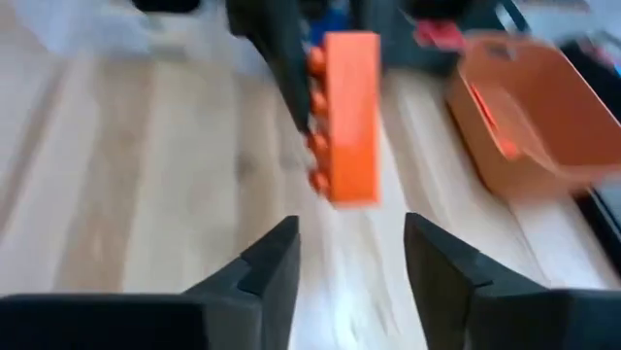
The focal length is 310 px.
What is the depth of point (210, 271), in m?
0.262
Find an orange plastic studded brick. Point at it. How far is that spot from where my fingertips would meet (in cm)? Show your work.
Where the fingertips would meet: pixel (346, 229), depth ≈ 10.9 cm
Orange plastic studded brick: pixel (343, 62), depth ≈ 12.1 cm
Forward = object depth - fingertip depth = 12.1 - 10.9 = 1.2 cm
Right of the fingertips ≈ 0.0 cm
Down from the fingertips ≈ -6.2 cm
Total distance = √(forward² + right² + down²) = √(1.2² + 0.0² + (-6.2)²) = 6.3 cm
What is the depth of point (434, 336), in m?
0.079
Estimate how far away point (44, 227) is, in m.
0.254
